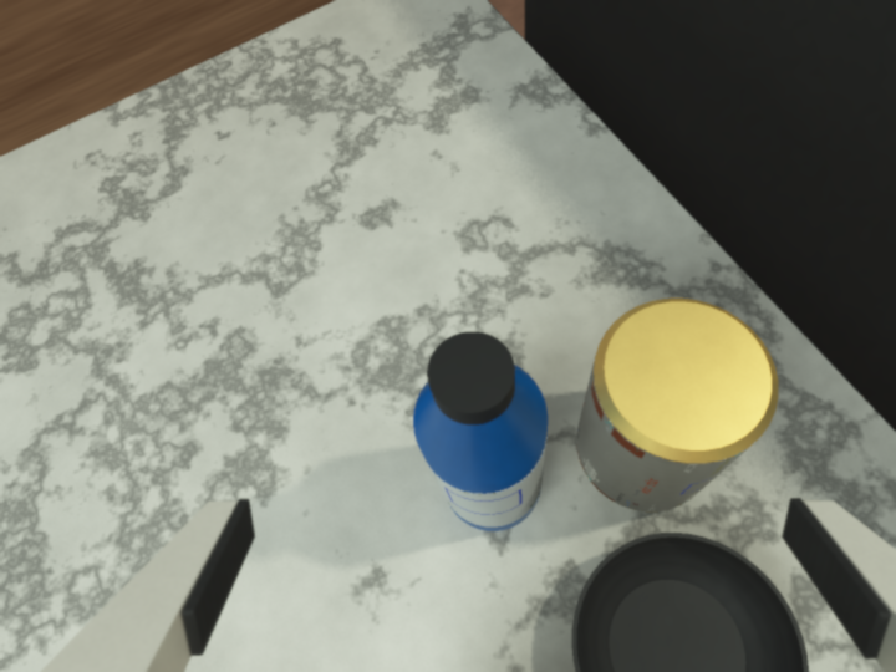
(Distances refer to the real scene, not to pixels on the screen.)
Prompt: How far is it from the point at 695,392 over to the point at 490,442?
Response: 0.089 metres

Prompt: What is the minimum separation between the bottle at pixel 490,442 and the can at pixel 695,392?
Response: 0.022 metres

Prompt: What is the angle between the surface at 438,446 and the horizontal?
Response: 66°

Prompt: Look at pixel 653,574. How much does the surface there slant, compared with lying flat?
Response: 32°

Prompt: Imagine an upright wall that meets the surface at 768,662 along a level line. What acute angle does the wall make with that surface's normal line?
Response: 40°

